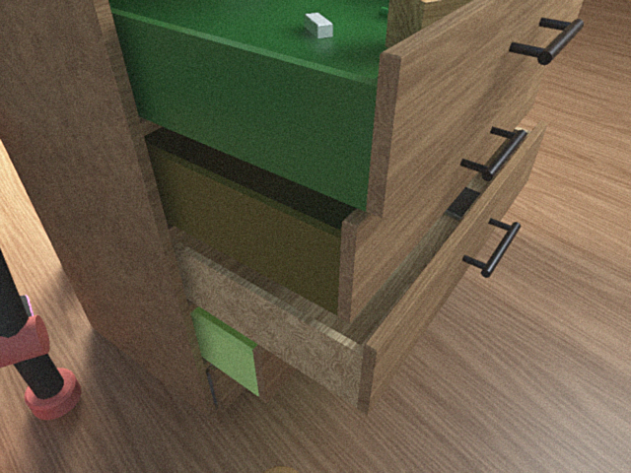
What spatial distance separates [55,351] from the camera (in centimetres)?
79.2

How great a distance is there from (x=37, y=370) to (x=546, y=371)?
0.766 metres

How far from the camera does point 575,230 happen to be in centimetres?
103.5

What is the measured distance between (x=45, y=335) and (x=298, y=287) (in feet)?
1.465

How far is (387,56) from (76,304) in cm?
82.4

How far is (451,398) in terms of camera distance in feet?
2.386

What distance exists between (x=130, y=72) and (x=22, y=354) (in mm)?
435

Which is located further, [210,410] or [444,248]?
[210,410]

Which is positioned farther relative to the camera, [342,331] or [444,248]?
[342,331]

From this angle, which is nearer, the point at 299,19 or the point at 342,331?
the point at 342,331

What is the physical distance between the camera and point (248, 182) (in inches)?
20.87

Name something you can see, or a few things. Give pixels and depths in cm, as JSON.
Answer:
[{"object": "block", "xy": [318, 26], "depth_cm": 53.9}]

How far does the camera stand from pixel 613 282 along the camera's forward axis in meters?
0.916

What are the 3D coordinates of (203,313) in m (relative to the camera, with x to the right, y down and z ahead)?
(-0.163, 0.112, 0.686)

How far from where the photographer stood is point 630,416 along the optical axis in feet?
2.315

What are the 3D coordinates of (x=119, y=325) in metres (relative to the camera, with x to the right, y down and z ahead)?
(-0.298, 0.136, 0.720)

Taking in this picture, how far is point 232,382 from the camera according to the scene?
0.682 m

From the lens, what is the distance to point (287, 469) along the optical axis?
529 millimetres
